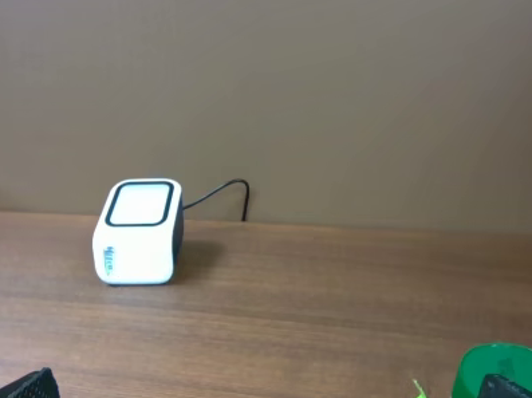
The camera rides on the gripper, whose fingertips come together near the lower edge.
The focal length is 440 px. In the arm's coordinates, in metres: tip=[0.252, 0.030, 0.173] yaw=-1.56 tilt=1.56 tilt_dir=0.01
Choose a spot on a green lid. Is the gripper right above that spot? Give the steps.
Green lid: pixel (521, 363)
Where the gripper would land: below the picture
Error right in the picture ≈ 0.145 m
Error up in the picture ≈ 0.123 m
Picture right, in the arm's axes = (cos(yaw), sin(yaw)) = (cos(-1.56), sin(-1.56)) = (0.011, -1.000)
Picture up, in the arm's axes = (-sin(yaw), cos(yaw)) = (1.000, 0.011)
Move = error right · picture right + error up · picture up = 0.145 · (0.011, -1.000) + 0.123 · (1.000, 0.011) = (0.125, -0.144) m
Goal = tip + move = (0.252, 0.030) + (0.125, -0.144) = (0.377, -0.114) m
Distance to move = √(0.125² + (-0.144)²) = 0.191 m
Lined up (within 0.02 m)? 0.191 ≥ 0.02, so no
